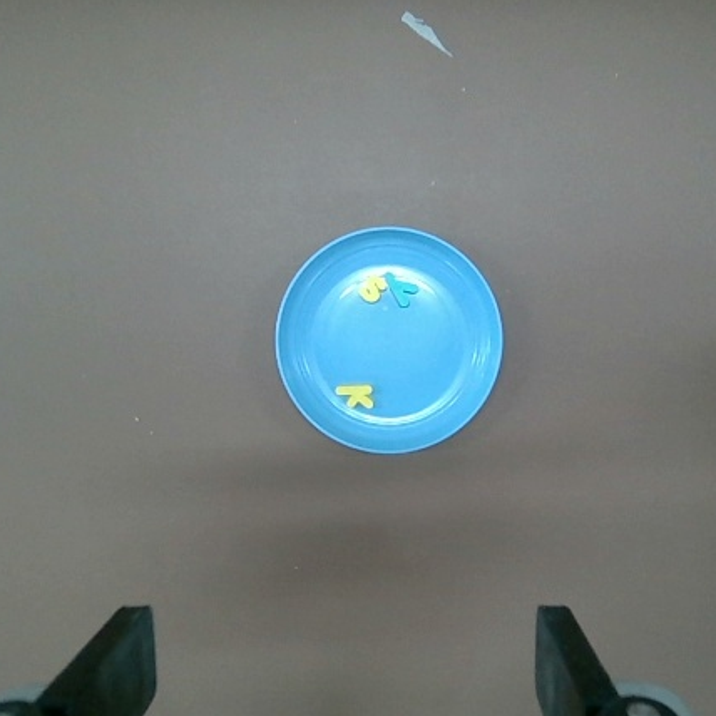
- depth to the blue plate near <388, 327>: 22.9 inches
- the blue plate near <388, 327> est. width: 7.7 inches
